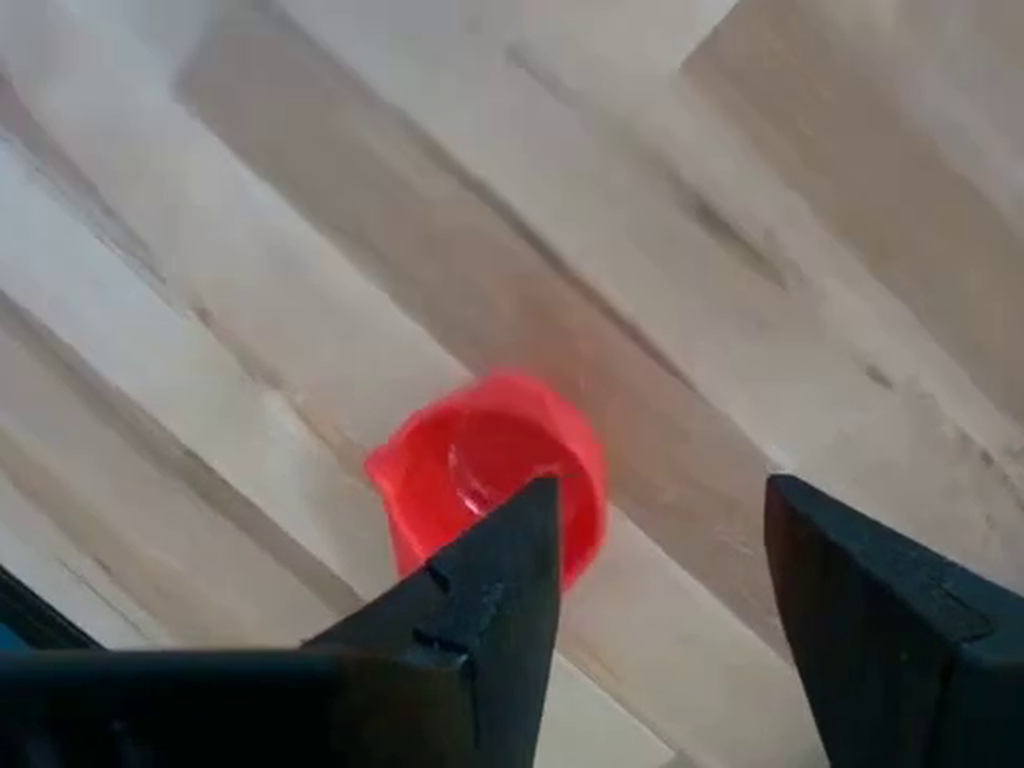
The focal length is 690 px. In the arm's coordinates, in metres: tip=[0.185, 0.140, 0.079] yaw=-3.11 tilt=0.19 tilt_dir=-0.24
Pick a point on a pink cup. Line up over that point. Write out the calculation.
Pink cup: at (478, 461)
Spot straight below the gripper: (704, 352)
Gap right in the picture ≈ -0.061 m
Gap up in the picture ≈ -0.030 m
Picture right, in the arm's axes = (cos(yaw), sin(yaw)) = (cos(-3.11), sin(-3.11)) = (-1.000, -0.032)
Picture up, in the arm's axes = (-sin(yaw), cos(yaw)) = (0.032, -1.000)
Move = gap right × picture right + gap up × picture up = -0.061 × (-1.000, -0.032) + (-0.030) × (0.032, -1.000) = (0.060, 0.032) m
Target = tip + move = (0.185, 0.140) + (0.060, 0.032) = (0.245, 0.172) m
Distance to move = √(0.060² + 0.032²) = 0.068 m
Lined up already (within 0.02 m)? 0.068 ≥ 0.02, so no
